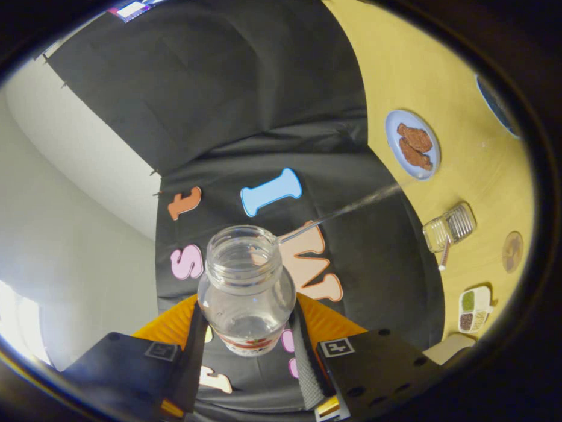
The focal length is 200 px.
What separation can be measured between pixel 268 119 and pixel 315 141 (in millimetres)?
257

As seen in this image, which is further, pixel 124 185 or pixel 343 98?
pixel 124 185

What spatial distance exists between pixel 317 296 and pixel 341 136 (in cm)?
81.6

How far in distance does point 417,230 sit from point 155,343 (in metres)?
0.761

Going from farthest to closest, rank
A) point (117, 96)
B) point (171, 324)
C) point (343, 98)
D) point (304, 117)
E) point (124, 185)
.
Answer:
point (124, 185), point (304, 117), point (343, 98), point (117, 96), point (171, 324)

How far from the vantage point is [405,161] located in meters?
0.464

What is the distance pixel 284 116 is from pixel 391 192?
611mm

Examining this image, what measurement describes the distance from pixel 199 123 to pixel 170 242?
0.792 m

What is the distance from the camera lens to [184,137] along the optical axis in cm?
84.2

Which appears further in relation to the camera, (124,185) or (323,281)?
(124,185)

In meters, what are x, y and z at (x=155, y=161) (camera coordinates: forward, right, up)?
(0.958, -0.719, 0.343)

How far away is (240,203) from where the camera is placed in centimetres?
96.4

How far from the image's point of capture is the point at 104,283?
38.67 inches

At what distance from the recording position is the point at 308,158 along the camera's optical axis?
0.909 m

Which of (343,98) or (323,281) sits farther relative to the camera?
(343,98)

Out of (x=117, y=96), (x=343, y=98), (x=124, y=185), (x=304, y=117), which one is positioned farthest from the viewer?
(x=124, y=185)

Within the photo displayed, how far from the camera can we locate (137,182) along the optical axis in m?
1.181

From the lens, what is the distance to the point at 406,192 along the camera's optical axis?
56.0 cm

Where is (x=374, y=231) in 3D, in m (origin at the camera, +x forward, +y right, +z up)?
(0.654, 0.339, -0.081)

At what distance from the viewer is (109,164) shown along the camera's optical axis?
3.163 ft

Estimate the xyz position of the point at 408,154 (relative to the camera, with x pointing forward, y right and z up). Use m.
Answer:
(0.435, 0.353, 0.176)

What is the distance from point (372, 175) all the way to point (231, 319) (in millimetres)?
803

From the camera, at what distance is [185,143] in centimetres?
88.3
